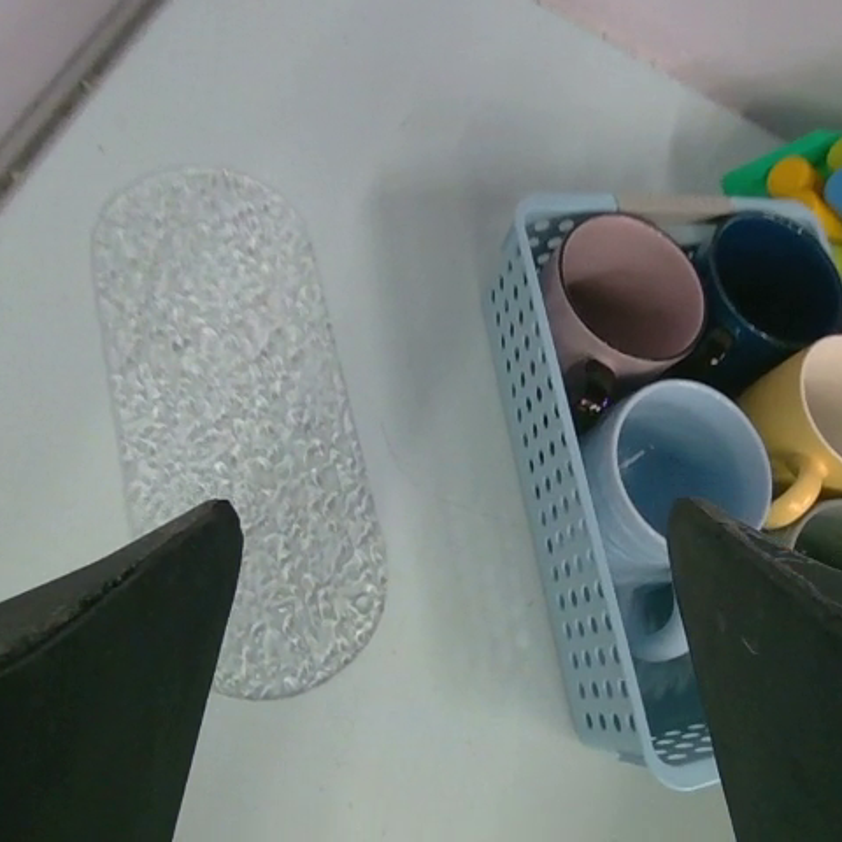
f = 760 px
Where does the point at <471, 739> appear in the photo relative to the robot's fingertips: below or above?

Below

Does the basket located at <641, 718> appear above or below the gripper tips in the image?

Below

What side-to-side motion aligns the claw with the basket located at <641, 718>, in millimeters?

Right 79 mm

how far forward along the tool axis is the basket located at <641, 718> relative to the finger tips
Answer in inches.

1.1 in

